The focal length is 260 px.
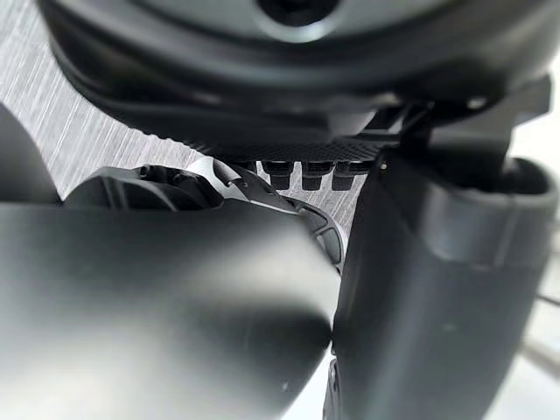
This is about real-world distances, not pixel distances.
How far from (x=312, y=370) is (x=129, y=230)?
0.068m

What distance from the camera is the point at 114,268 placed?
56 mm

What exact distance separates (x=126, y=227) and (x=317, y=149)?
5.5 centimetres

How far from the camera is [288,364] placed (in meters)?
0.077

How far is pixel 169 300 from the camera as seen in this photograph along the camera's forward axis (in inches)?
2.39

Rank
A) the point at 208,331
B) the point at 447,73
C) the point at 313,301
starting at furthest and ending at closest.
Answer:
the point at 313,301
the point at 208,331
the point at 447,73

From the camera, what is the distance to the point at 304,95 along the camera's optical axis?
0.161 feet

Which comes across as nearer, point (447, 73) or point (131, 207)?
point (447, 73)

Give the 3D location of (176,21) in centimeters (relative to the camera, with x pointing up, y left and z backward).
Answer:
(3.3, 1.9, -4.2)

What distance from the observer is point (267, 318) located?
7.6cm

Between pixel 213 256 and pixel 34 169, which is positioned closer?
pixel 213 256

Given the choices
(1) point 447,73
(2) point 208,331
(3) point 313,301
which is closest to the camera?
(1) point 447,73

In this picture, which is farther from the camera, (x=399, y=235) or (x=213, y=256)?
(x=213, y=256)

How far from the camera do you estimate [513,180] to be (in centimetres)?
4.9

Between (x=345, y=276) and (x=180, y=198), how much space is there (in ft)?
0.230

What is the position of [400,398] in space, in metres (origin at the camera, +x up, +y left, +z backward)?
(-0.038, -0.024, -0.057)

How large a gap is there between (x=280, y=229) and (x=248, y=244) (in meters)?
0.019

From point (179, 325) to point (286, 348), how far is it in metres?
0.033

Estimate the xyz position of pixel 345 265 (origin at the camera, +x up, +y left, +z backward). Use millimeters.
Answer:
(-12, -15, -75)

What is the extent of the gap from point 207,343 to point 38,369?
0.031 m

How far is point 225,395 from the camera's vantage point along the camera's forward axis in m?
0.063

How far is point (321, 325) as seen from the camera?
0.089 m

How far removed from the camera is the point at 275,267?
0.280 ft
